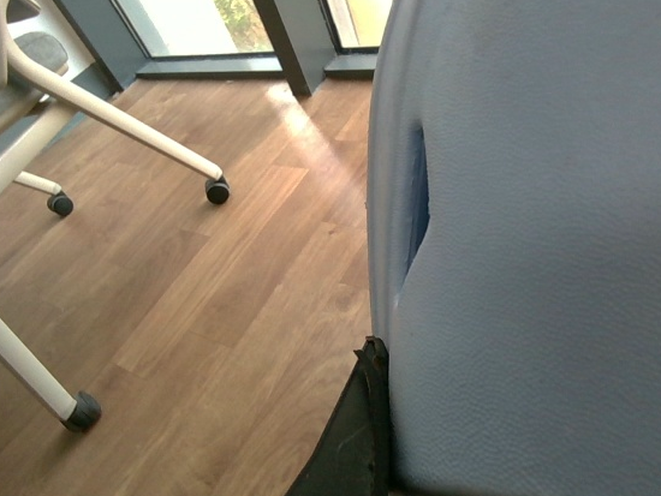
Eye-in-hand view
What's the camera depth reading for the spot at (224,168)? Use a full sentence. The spot at (224,168) appears at a camera distance of 117.3 cm.
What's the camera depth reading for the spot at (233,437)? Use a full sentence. The spot at (233,437) appears at a camera distance of 68.5 cm.
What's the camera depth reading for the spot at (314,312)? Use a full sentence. The spot at (314,312) appears at a camera distance of 77.9 cm.
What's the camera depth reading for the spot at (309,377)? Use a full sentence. The spot at (309,377) appears at a camera distance of 70.7 cm.
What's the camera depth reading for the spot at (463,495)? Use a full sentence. The spot at (463,495) appears at a camera distance of 6.3 cm.
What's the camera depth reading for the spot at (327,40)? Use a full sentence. The spot at (327,40) appears at a camera distance of 122.8 cm.
